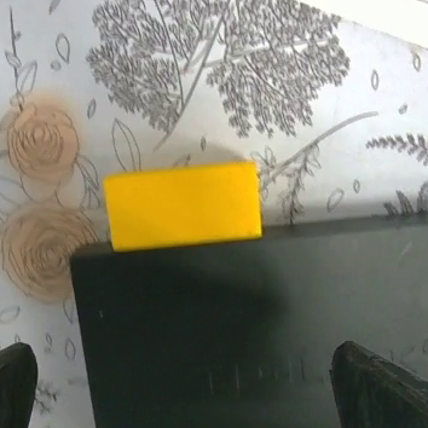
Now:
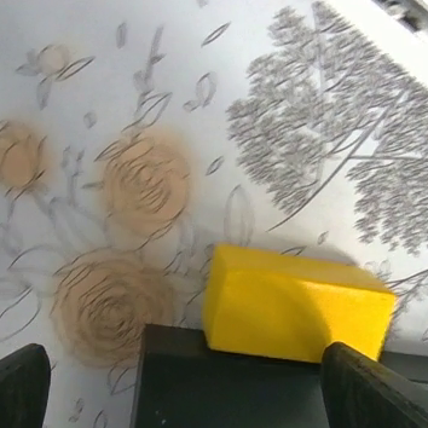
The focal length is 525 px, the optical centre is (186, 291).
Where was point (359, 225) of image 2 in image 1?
[233, 123]
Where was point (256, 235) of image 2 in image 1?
[145, 156]
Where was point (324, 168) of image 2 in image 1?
[184, 83]
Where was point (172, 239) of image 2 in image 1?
[78, 180]
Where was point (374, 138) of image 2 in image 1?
[219, 43]
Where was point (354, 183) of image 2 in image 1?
[216, 87]
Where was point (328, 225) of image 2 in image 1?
[204, 131]
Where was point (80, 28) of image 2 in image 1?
out of view
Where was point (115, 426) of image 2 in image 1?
[83, 349]
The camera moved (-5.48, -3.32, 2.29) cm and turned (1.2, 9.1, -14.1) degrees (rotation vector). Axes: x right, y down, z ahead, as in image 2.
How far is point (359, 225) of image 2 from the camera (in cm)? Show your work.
Same point in image 1: (233, 123)
Lens distortion: small
Corrected for the turn = (233, 123) rotated by (-1.2, -9.1, 14.1) degrees = (188, 142)
Disparity in x = 188 - 359 = -171 px
Pixels from centre = 188 - 186 = 2 px
Depth = (focal length * move right - pixels from centre * move ahead) / disparity = (525 * (-5.48) - 2 * 2.29) / (-171) = (-2877 - 4.58) / (-171) = -2881.58 / (-171) = 16.9 cm
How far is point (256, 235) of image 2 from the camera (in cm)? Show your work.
Same point in image 1: (145, 156)
Lens distortion: small
Corrected for the turn = (145, 156) rotated by (-1.2, -9.1, 14.1) degrees = (94, 149)
Disparity in x = 94 - 256 = -162 px
Pixels from centre = 94 - 186 = -92 px
Depth = (focal length * move right - pixels from centre * move ahead) / disparity = (525 * (-5.48) - (-92) * 2.29) / (-162) = (-2877 - (-210.68)) / (-162) = -2666.32 / (-162) = 16.5 cm
